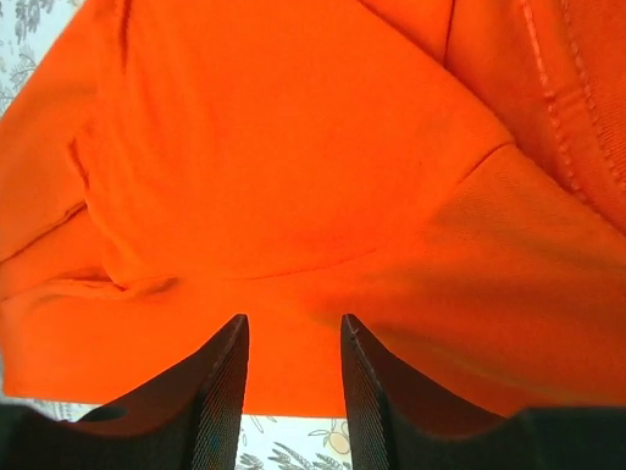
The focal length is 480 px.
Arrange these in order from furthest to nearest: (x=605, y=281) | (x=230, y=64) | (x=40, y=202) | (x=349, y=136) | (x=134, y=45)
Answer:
(x=40, y=202)
(x=134, y=45)
(x=230, y=64)
(x=349, y=136)
(x=605, y=281)

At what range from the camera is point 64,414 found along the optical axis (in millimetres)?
447

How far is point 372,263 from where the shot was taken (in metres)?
0.161

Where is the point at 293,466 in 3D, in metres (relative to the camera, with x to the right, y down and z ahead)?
(-0.010, 0.116, 0.232)

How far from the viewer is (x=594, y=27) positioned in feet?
0.369

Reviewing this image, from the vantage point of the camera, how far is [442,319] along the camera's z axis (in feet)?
0.488

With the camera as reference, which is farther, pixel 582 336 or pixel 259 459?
pixel 259 459

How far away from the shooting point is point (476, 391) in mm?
149

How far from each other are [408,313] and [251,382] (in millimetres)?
106

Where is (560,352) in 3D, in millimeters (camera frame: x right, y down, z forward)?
(66, 31, 128)

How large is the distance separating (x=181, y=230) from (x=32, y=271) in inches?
9.61

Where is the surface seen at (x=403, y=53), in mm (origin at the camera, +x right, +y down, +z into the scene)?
(26, -52, 142)

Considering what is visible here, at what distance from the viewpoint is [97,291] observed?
29.7 cm

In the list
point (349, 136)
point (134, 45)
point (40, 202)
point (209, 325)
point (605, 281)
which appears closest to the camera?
point (605, 281)

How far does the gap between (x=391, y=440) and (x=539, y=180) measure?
0.079m

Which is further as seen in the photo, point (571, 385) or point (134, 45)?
point (134, 45)

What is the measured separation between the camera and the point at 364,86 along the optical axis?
0.151 m

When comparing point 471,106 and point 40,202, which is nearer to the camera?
point 471,106

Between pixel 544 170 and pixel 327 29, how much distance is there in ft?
0.266

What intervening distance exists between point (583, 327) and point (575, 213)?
0.104 ft

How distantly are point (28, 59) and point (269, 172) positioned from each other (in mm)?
242

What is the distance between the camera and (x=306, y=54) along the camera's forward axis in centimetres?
16.5

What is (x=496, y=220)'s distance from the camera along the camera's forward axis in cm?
12.5
